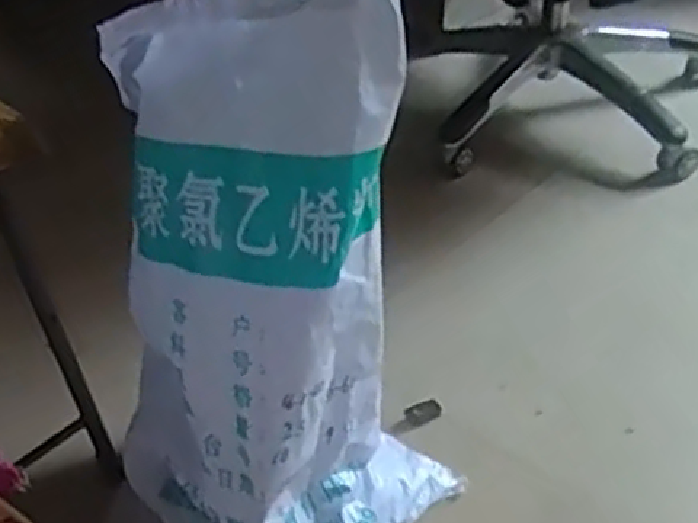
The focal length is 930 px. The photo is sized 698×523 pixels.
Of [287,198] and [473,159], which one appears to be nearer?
[287,198]

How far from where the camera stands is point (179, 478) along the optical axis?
3.195ft

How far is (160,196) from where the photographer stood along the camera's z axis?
34.45 inches

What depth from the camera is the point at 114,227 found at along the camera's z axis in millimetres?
1623

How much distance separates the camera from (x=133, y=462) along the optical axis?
1050 mm

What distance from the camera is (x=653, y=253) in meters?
1.480

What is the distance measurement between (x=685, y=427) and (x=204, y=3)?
821 mm

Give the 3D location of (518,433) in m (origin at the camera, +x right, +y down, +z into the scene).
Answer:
(0.220, 0.227, 1.217)

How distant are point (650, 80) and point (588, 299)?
2.309 ft

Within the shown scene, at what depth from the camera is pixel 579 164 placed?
5.722 ft

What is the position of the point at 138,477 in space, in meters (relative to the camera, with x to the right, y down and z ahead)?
(-0.241, 0.248, 1.036)

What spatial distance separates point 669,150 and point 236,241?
1026mm

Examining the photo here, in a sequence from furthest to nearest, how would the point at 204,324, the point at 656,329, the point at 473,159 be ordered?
the point at 473,159, the point at 656,329, the point at 204,324

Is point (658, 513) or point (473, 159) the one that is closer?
point (658, 513)

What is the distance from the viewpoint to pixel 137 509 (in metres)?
1.088

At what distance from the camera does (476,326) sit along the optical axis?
1364mm

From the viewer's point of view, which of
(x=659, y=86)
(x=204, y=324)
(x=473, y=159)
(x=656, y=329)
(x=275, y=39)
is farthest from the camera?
(x=659, y=86)

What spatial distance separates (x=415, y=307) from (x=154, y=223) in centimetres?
57.9

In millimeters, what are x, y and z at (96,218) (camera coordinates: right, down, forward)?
(-445, -73, 1628)

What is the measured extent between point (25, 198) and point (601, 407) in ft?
3.353

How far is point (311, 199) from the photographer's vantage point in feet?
2.642

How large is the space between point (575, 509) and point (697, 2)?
4.993 feet

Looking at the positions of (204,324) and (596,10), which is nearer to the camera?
(204,324)
